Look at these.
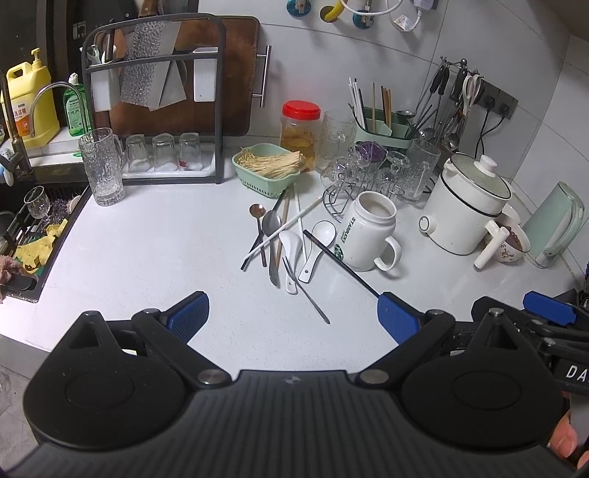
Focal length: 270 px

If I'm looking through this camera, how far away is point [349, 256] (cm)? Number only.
47.2
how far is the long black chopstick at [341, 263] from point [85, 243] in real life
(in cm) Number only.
49.4
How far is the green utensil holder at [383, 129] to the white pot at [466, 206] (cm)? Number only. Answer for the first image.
30.0
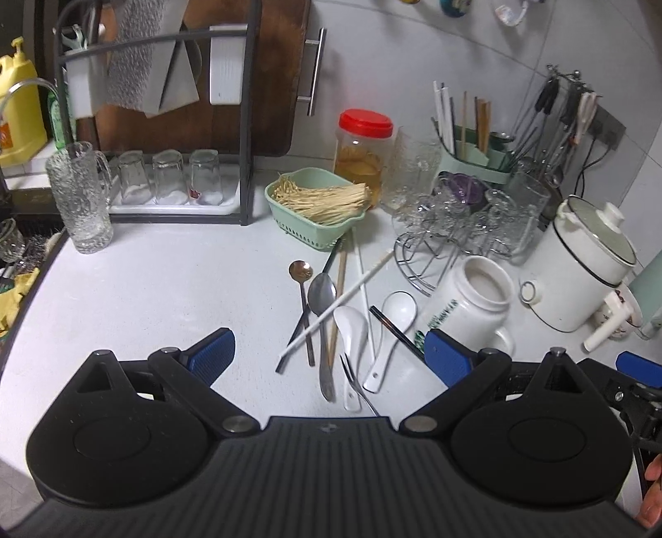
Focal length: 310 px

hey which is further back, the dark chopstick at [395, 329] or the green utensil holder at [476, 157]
green utensil holder
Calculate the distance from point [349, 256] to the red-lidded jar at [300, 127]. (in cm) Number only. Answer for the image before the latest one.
33.0
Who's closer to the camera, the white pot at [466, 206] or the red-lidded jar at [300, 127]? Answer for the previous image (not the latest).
white pot
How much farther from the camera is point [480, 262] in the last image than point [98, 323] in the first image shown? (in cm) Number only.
24.4
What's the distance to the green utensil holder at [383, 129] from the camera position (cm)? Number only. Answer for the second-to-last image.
65.4
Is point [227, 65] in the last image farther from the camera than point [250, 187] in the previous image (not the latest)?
No
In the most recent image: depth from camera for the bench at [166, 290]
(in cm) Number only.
36.5
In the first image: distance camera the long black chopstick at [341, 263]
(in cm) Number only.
48.6
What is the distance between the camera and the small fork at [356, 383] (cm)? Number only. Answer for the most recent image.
32.2
